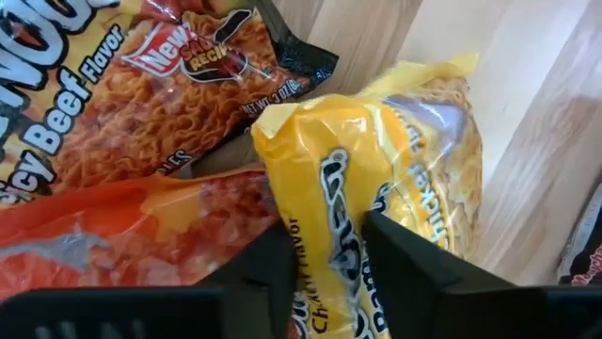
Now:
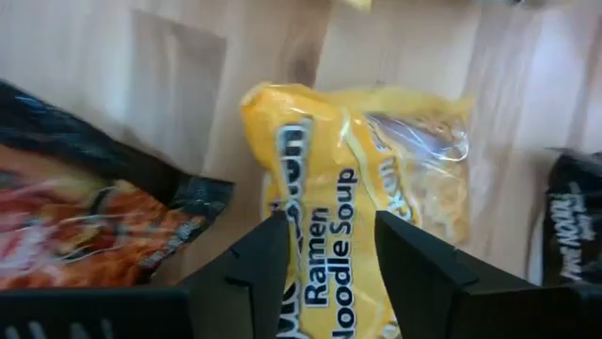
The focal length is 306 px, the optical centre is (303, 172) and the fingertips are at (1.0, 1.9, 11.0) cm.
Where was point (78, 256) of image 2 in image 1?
[203, 79]
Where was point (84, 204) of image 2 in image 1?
[222, 23]
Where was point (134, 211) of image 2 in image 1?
[251, 53]
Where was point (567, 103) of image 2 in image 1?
out of view
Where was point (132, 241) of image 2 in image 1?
[250, 76]
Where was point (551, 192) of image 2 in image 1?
out of view
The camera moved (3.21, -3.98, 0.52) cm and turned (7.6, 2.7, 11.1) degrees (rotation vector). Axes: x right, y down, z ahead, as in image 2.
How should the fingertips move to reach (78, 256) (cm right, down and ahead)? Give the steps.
Same point in image 1: (203, 79)
Lens distortion: small
Without the rotation = (203, 79) rotated by (-7.6, -2.7, -11.1) degrees = (178, 142)
Parallax in y = 142 - 256 = -114 px
Pixels from centre = 142 - 172 = -30 px
Depth = (focal length · move down - pixels from centre · move ahead) / parallax = (306 · (-3.98) - (-30) · 0.52) / (-114) = (-1217.88 - (-15.6)) / (-114) = -1202.28 / (-114) = 10.5 cm
Right of the camera = (x - centre x) · depth / focal length = (78 - 303) · 10.5 / 306 = -7.7 cm
Down from the camera = (y - centre y) · depth / focal length = (256 - 172) · 10.5 / 306 = 2.9 cm
Offset = (right, down, depth) - fingertips = (-7.7, 2.9, 10.5) - (1.0, 1.9, 11.0) = (-8.7, 1.0, -0.5) cm
Between the fingers? no
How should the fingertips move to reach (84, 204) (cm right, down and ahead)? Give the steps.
Same point in image 1: (222, 23)
Lens distortion: small
Without the rotation = (222, 23) rotated by (-7.6, -2.7, -11.1) degrees = (188, 87)
Parallax in y = 87 - 204 = -117 px
Pixels from centre = 87 - 172 = -85 px
Depth = (focal length · move down - pixels from centre · move ahead) / parallax = (306 · (-3.98) - (-85) · 0.52) / (-117) = (-1217.88 - (-44.2)) / (-117) = -1173.68 / (-117) = 10.0 cm
Right of the camera = (x - centre x) · depth / focal length = (84 - 303) · 10.0 / 306 = -7.2 cm
Down from the camera = (y - centre y) · depth / focal length = (204 - 172) · 10.0 / 306 = 1.0 cm
Offset = (right, down, depth) - fingertips = (-7.2, 1.0, 10.0) - (1.0, 1.9, 11.0) = (-8.2, -0.9, -1.0) cm
Between the fingers? no
